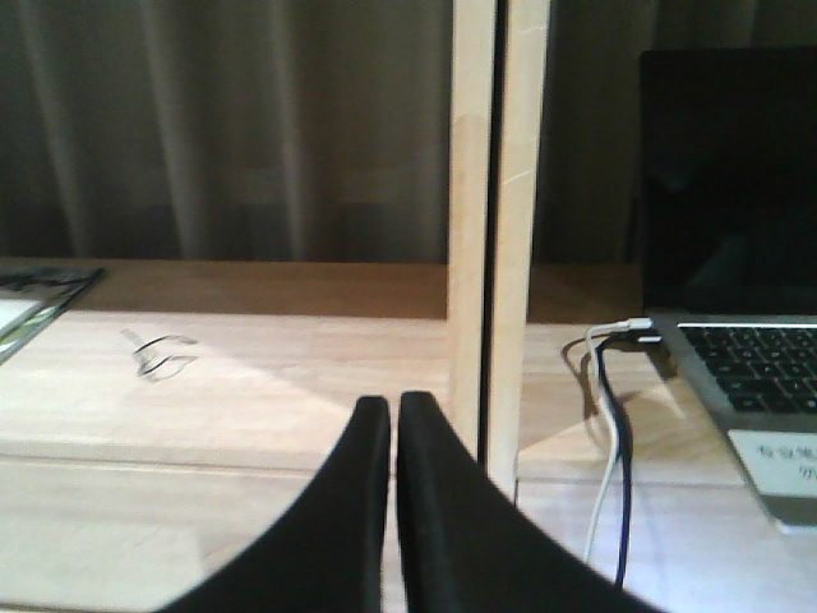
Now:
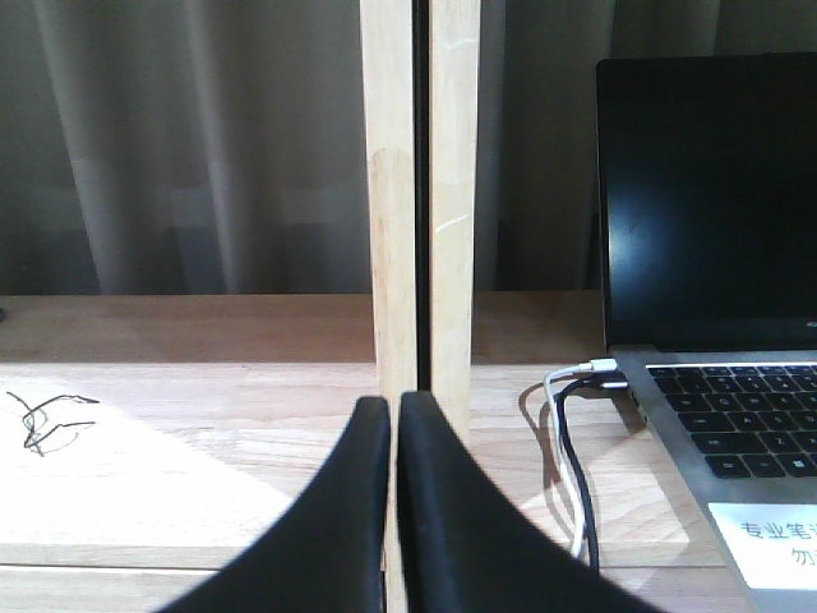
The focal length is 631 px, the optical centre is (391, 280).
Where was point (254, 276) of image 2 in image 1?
[317, 247]
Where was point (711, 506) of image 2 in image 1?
[731, 434]
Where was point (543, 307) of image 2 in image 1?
[584, 278]
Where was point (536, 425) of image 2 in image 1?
[577, 371]
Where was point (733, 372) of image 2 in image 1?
[757, 331]
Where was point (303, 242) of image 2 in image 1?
[362, 217]
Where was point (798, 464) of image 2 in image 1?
[810, 403]
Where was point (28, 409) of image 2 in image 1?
[138, 346]
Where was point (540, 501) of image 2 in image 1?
[580, 428]
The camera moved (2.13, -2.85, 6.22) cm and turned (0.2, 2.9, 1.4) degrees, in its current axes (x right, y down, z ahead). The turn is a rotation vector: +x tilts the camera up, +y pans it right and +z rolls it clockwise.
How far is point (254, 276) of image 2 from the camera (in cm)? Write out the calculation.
Match in image 1: (317, 247)
Lens distortion: small
Without the rotation = (317, 247) rotated by (-0.2, -2.9, -1.4) degrees = (284, 251)
Parallax in x = 284 - 254 = 30 px
Pixels from centre = 284 - 391 = -107 px
Depth = (focal length × move right - pixels from centre × move ahead) / parallax = (631 × 2.13 - (-107) × 6.22) / 30 = (1344.03 - (-665.54)) / 30 = 2009.57 / 30 = 67.0 cm
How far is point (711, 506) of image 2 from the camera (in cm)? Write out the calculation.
Match in image 1: (731, 434)
Lens distortion: small
Without the rotation = (731, 434) rotated by (-0.2, -2.9, -1.4) degrees = (695, 425)
Parallax in y = 425 - 506 = -81 px
Pixels from centre = 425 - 280 = 145 px
Depth = (focal length × move down - pixels from centre × move ahead) / parallax = (631 × (-2.85) - 145 × 6.22) / (-81) = (-1798.35 - 901.9) / (-81) = -2700.25 / (-81) = 33.3 cm
